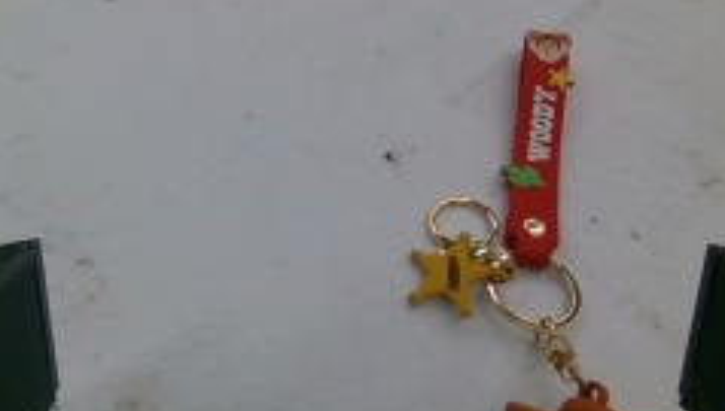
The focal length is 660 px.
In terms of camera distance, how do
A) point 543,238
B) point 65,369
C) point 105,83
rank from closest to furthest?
point 65,369 < point 543,238 < point 105,83

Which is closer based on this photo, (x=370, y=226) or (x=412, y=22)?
(x=370, y=226)

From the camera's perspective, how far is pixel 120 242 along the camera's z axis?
21.8 cm

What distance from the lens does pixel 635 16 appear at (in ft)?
1.016

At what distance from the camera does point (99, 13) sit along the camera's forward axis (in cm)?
29.0

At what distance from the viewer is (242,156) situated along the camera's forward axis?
245 mm

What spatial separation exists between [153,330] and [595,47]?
0.714 ft

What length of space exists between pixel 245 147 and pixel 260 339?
80mm

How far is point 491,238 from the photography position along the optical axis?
22.8 centimetres

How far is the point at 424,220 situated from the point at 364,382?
0.064 m

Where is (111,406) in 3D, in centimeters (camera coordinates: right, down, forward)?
(-7.3, 5.9, 18.4)

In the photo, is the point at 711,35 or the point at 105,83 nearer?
the point at 105,83

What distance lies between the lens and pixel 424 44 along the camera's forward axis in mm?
290

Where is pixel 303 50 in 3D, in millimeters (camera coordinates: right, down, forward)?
(-26, -66, 283)

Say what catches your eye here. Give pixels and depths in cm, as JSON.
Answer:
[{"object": "keychain", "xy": [537, 324], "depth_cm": 21.1}]

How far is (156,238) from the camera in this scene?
0.220 m

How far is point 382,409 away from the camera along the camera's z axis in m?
0.191

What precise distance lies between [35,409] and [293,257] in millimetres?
141
